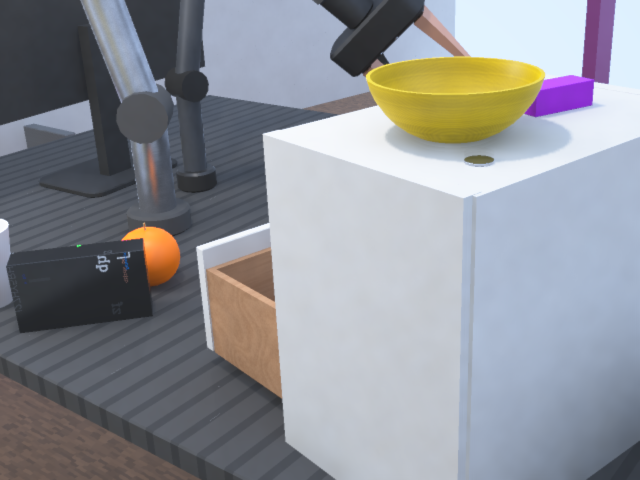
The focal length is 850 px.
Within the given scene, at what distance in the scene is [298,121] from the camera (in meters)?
1.89

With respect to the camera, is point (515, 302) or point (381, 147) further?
point (381, 147)

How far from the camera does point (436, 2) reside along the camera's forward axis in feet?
19.95

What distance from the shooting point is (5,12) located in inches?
53.06

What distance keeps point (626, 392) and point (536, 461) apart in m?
0.12

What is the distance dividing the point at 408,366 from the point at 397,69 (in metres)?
0.25

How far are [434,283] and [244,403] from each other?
361 millimetres

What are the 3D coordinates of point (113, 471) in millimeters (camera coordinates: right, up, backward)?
(-524, -587, -2151)

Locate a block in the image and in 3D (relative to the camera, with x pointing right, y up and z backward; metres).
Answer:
(562, 95), at (0.202, 0.120, -0.707)

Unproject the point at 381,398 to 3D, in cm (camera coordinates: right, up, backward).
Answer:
(4.8, -12.4, -66.3)

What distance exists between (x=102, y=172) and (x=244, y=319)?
80.1 cm

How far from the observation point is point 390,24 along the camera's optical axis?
1.19 m

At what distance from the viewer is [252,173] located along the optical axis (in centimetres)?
156.6

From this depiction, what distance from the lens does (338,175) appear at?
2.056 ft

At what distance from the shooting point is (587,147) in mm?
619

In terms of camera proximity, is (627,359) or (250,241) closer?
(627,359)

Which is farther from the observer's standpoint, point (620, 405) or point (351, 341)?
point (620, 405)

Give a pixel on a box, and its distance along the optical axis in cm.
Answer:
[80, 285], 102.4 cm

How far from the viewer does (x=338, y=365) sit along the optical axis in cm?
69.9
